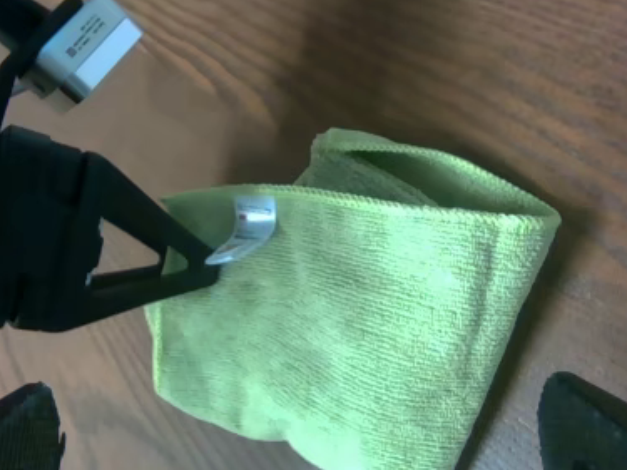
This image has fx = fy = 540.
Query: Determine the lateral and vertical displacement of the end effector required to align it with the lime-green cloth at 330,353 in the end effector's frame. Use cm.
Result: 1.8 cm right and 7.4 cm down.
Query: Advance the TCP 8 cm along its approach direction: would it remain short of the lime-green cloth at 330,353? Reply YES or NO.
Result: YES
